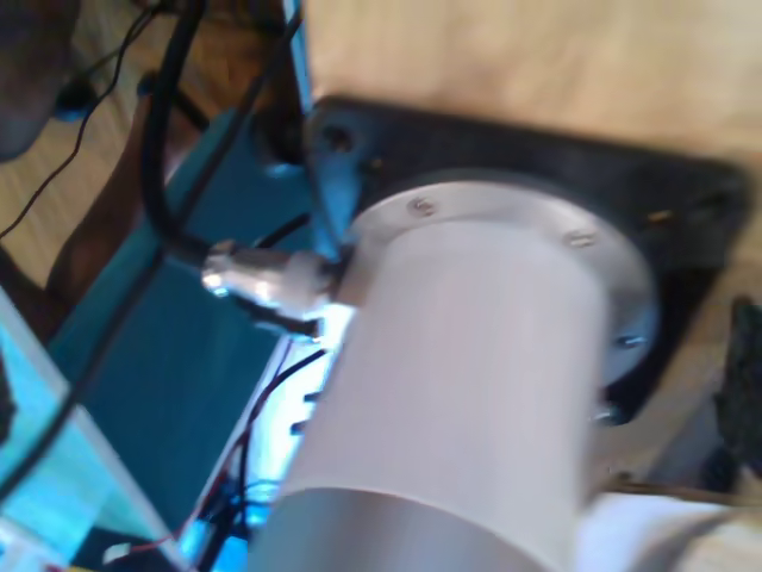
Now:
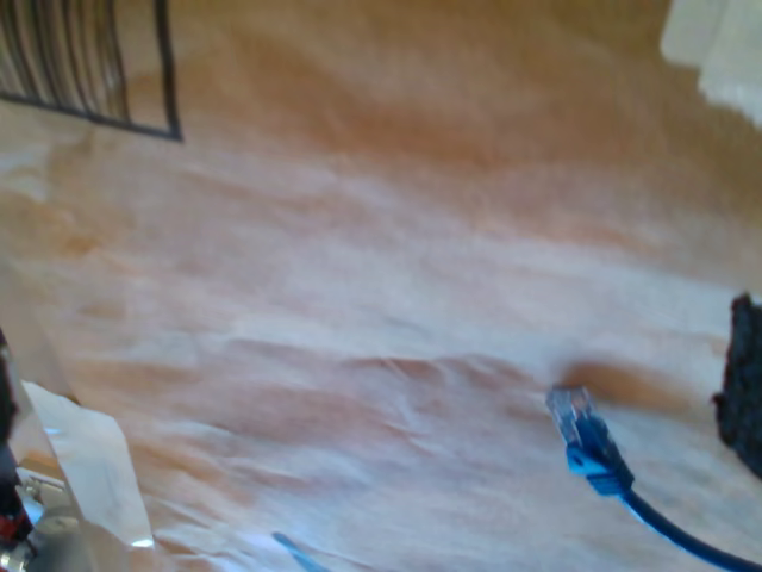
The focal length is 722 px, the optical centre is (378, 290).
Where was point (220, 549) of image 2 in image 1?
out of view
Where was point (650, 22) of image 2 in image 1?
out of view
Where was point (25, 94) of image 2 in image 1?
out of view
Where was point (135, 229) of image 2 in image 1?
out of view
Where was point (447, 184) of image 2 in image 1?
out of view
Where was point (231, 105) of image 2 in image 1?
out of view
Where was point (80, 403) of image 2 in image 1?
out of view
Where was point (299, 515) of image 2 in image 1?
out of view
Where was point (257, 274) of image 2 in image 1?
out of view
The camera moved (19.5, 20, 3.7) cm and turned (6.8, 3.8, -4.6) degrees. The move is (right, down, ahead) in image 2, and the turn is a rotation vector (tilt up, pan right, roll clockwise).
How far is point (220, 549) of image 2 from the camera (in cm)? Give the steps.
In image 1: out of view, so can't triangulate
Depth by eye: about 37.9 cm
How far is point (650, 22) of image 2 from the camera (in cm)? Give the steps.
In image 1: out of view, so can't triangulate
Depth by eye: about 12.6 cm
